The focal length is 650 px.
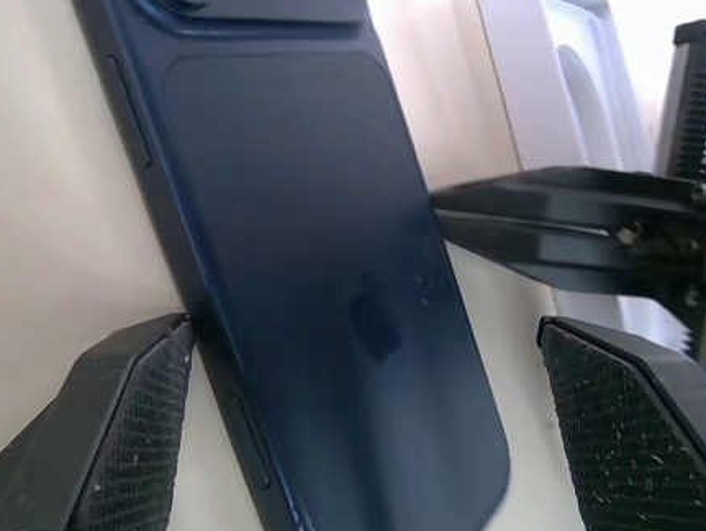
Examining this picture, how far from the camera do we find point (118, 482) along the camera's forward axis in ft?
0.218

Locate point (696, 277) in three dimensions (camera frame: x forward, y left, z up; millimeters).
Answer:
(165, -85, -3)

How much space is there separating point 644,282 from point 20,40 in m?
0.150

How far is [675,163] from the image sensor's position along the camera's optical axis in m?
0.182

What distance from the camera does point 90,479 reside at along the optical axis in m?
0.060

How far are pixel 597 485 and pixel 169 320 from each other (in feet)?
0.206

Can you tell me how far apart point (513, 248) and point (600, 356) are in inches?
3.06

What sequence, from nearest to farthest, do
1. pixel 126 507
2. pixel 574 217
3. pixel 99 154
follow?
pixel 126 507
pixel 99 154
pixel 574 217

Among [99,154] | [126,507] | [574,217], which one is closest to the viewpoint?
[126,507]

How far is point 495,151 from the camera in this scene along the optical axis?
228 mm

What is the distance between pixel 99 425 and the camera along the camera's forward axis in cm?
6.5

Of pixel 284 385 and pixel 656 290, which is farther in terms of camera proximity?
pixel 656 290

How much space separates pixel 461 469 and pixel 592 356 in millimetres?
67

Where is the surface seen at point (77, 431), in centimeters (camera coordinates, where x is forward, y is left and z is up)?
(6.5, 2.9, -1.7)

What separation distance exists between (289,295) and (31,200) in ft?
0.141

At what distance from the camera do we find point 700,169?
18.3cm

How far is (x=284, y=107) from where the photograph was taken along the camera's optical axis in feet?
0.394

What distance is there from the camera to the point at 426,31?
203mm

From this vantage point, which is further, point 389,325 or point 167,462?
point 389,325

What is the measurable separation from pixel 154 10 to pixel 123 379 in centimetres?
6.0

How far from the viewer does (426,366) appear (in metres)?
0.142

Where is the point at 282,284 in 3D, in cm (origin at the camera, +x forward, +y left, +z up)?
(10.9, 1.2, -0.3)

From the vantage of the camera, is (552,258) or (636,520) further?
(552,258)
